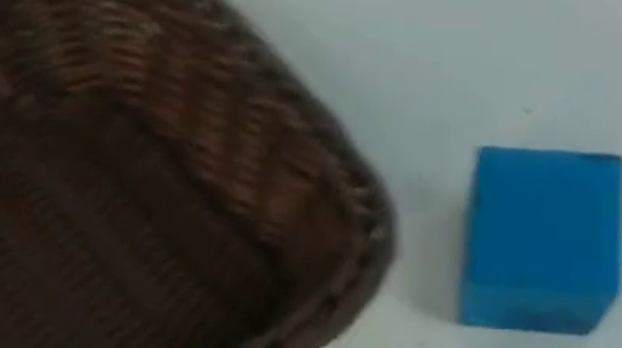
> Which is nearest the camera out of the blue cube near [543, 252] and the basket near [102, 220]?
The blue cube is nearer the lens.
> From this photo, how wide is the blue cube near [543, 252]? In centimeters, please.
About 4.8 cm.
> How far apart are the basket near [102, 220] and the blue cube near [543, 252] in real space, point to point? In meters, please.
About 0.164 m apart.
